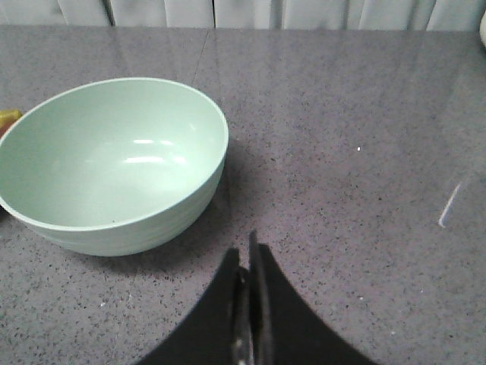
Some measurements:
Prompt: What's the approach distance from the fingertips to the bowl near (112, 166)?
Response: Around 28.4 cm

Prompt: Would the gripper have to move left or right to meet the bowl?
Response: Left

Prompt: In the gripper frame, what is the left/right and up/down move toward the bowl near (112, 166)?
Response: Left by 14.4 cm, then down by 6.5 cm

